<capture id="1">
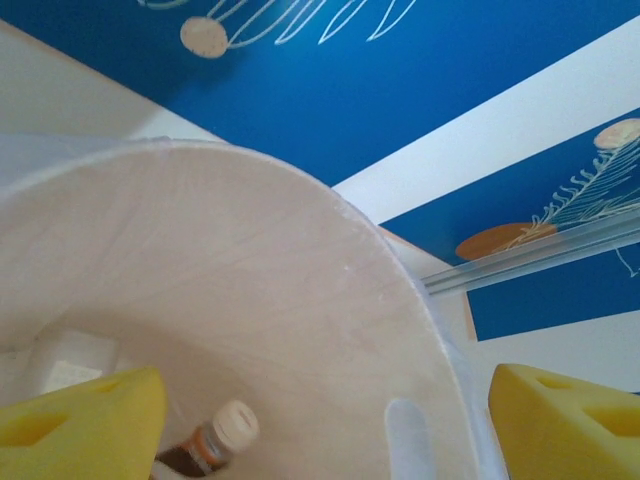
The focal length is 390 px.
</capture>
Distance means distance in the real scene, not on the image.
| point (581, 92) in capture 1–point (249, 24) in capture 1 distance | 316 mm |
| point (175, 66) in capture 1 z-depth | 325 mm |
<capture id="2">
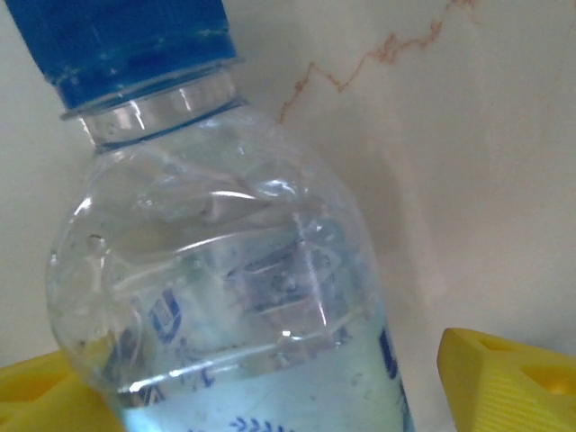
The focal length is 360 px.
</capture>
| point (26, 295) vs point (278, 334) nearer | point (278, 334) |
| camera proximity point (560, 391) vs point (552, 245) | point (560, 391) |
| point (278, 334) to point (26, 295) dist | 93 mm |
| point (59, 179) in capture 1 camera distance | 106 mm |
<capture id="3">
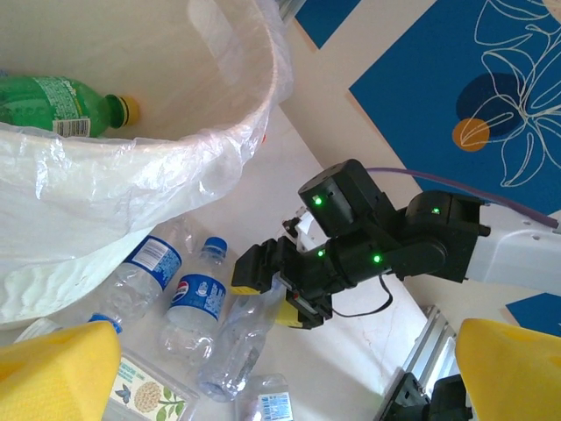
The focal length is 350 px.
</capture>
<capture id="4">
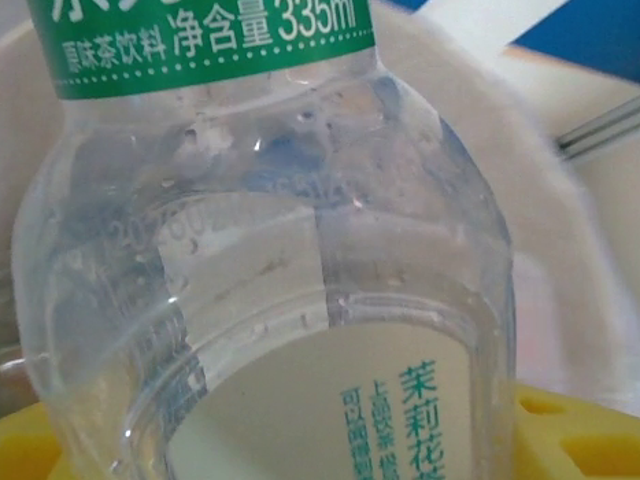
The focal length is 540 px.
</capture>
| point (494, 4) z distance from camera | 484 mm |
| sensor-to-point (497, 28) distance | 517 mm |
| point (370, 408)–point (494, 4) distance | 505 mm |
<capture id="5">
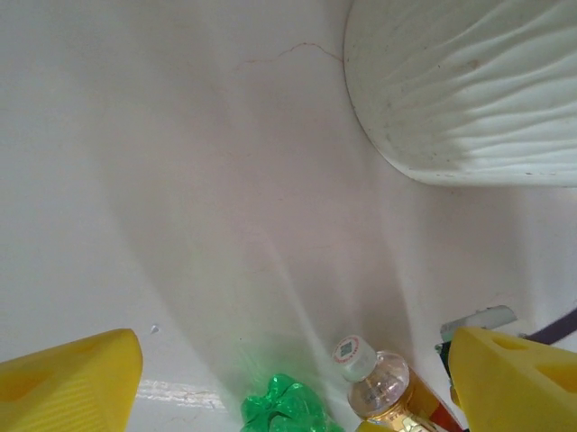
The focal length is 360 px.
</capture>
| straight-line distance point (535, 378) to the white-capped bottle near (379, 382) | 224 mm |
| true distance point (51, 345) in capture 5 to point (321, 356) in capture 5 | 196 mm |
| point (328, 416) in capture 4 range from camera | 65 mm |
